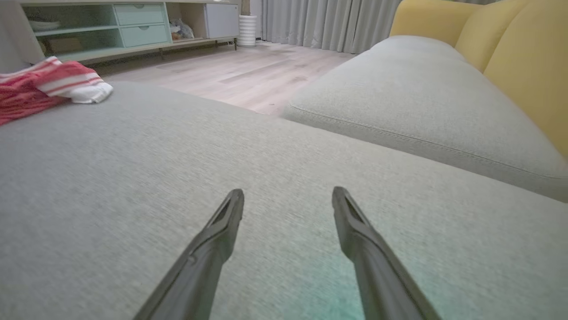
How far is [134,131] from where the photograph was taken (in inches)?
9.38

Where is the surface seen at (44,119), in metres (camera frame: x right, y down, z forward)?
(-0.301, -0.073, 0.259)

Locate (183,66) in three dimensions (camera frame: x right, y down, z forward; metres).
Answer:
(-0.946, -1.044, 2.035)

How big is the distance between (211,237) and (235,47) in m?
3.350

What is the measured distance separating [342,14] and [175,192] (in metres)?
3.804

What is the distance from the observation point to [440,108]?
424 mm

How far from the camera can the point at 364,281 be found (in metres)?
0.070

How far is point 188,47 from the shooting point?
2.731m

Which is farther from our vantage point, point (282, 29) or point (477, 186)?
point (282, 29)

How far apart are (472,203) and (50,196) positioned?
1.098 ft

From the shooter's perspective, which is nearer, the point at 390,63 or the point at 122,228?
the point at 122,228

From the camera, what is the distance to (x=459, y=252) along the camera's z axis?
136 mm

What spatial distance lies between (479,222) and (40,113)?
50.1cm

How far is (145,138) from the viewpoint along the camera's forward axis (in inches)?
8.90

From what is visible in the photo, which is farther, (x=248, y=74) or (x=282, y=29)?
(x=282, y=29)

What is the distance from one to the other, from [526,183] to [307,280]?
1.429ft

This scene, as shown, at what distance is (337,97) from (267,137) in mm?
280

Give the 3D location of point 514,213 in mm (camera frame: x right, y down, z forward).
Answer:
(195, 30, 176)

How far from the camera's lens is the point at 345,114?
16.98 inches

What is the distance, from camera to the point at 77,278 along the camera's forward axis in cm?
11.1

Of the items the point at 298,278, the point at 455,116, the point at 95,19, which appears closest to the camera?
the point at 298,278

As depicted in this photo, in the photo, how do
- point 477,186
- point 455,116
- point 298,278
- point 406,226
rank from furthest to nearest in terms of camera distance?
point 455,116 > point 477,186 > point 406,226 > point 298,278

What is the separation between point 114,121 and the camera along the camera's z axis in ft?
0.849
